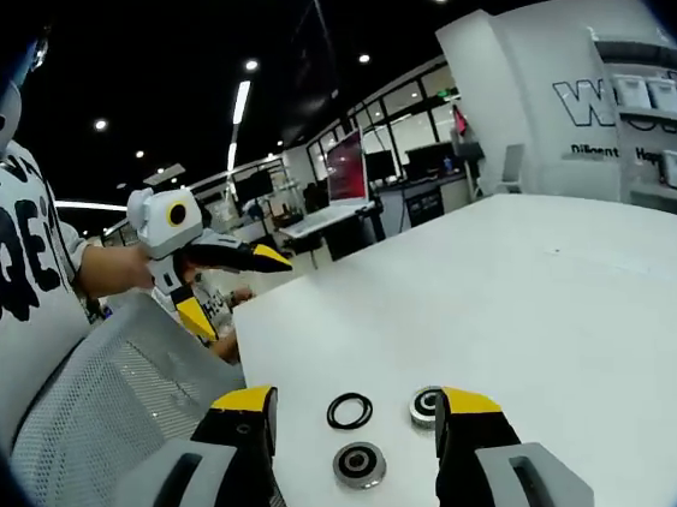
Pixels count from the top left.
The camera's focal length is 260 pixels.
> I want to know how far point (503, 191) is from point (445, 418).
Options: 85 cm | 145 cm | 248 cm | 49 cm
248 cm
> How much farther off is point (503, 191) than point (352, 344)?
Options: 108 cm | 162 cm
162 cm
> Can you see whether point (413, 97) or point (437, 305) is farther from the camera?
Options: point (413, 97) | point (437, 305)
point (413, 97)
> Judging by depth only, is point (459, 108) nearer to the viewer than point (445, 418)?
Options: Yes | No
No
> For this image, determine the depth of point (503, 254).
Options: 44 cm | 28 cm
44 cm
